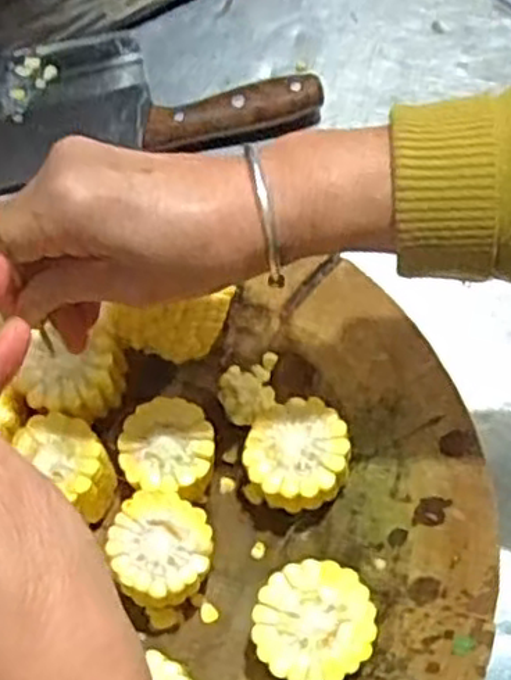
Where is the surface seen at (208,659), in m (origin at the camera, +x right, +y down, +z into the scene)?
(-0.024, 0.162, 0.427)

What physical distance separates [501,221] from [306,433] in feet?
0.495

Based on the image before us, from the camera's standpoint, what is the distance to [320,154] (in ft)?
1.154

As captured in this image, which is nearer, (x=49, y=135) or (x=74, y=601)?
(x=74, y=601)

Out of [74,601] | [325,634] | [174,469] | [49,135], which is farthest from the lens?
[49,135]

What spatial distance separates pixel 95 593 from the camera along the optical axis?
0.714 feet

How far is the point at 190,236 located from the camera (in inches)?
13.53

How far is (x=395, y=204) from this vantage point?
1.121 ft

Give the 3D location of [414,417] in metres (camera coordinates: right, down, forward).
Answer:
(0.086, 0.042, 0.465)

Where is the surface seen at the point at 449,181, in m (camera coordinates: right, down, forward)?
(0.074, -0.059, 0.337)

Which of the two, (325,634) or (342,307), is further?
(342,307)

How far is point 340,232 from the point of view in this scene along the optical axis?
0.348m

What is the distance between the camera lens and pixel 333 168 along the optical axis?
0.347 meters

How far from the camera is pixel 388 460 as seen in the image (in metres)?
0.459

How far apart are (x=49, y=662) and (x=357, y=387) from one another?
0.963 feet

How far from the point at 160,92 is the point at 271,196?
33.2 centimetres

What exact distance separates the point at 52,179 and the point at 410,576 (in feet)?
0.836

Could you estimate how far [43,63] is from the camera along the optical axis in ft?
2.179

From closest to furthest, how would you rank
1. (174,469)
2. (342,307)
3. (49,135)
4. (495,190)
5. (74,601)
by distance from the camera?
(74,601) < (495,190) < (174,469) < (342,307) < (49,135)

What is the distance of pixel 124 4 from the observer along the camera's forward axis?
680mm

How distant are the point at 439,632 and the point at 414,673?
0.080 ft

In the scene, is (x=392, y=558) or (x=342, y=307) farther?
(x=342, y=307)

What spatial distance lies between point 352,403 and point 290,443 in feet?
0.178
